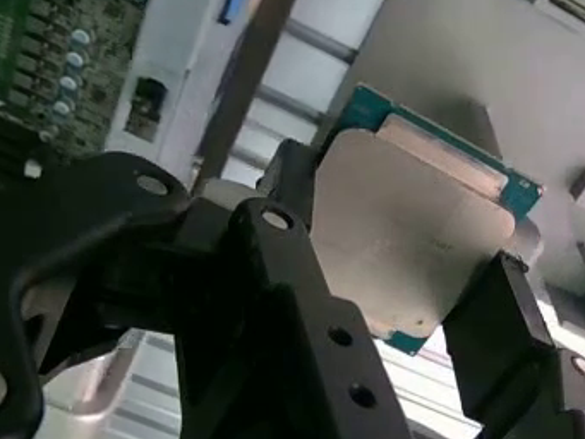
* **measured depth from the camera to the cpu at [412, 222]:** 140 mm
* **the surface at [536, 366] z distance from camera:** 119 mm
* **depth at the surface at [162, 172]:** 112 mm
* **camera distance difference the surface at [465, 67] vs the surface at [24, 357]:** 288 mm
